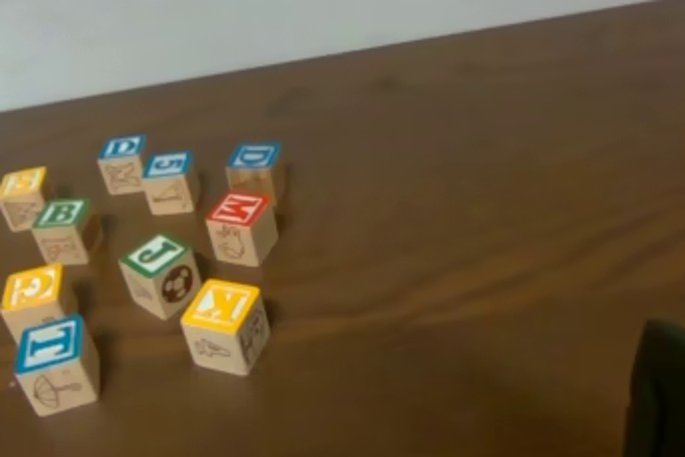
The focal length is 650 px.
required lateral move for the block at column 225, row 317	left
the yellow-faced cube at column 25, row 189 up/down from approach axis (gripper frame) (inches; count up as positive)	-5.1
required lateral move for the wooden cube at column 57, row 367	left
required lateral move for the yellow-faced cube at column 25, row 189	left
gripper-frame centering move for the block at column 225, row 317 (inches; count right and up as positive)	(-1.2, -4.8)
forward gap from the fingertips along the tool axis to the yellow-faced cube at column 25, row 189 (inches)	12.3
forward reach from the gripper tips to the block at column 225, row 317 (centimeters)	17.1
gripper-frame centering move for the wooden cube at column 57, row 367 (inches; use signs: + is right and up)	(-4.2, -5.4)
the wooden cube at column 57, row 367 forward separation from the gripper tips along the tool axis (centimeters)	15.4
